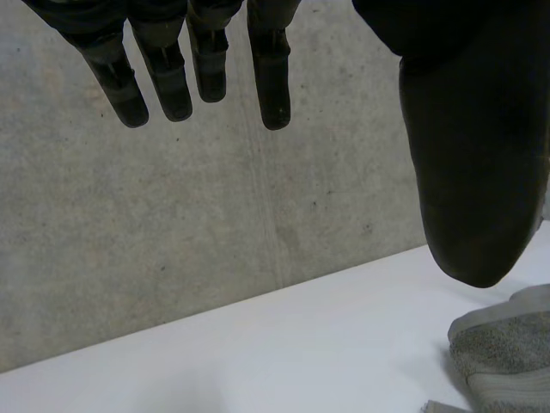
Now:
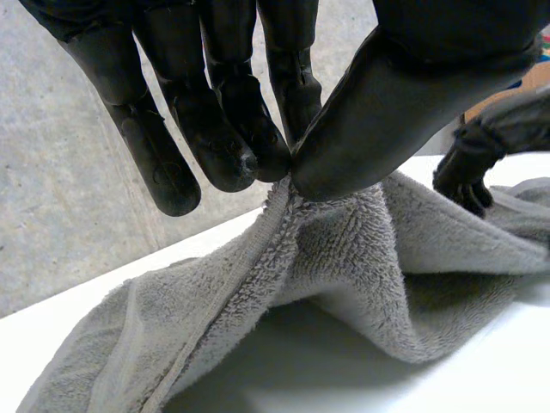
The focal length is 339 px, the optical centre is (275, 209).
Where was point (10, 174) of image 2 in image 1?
[178, 208]
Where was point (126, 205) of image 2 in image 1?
[262, 242]
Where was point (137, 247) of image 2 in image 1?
[266, 282]
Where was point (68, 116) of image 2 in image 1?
[227, 161]
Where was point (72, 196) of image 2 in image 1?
[220, 231]
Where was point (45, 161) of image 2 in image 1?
[204, 199]
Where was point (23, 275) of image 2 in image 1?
[174, 293]
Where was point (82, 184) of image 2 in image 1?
[229, 221]
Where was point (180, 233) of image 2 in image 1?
[304, 274]
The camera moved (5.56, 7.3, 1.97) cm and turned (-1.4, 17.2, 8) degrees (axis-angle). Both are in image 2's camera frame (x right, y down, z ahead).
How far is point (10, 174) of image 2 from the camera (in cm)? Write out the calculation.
In image 1: (178, 208)
Lens distortion: small
With the camera's turn undone = (178, 208) rotated by (1.4, -17.2, -8) degrees = (54, 222)
Disparity in y = 222 − 174 = 48 px
Pixels from centre = 222 − 209 = 13 px
Depth = (focal length × move down − pixels from centre × move ahead) ÷ disparity = (339 × 7.3 − 13 × 1.97) ÷ 48 = (2474.7 − 25.61) ÷ 48 = 2449.09 ÷ 48 = 51.0 cm
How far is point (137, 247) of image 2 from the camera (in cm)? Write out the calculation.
In image 1: (266, 282)
Lens distortion: small
With the camera's turn undone = (266, 282) rotated by (1.4, -17.2, -8) degrees = (171, 285)
Disparity in y = 285 − 247 = 38 px
Pixels from centre = 285 − 209 = 76 px
Depth = (focal length × move down − pixels from centre × move ahead) ÷ disparity = (339 × 7.3 − 76 × 1.97) ÷ 38 = (2474.7 − 149.72) ÷ 38 = 2324.98 ÷ 38 = 61.2 cm
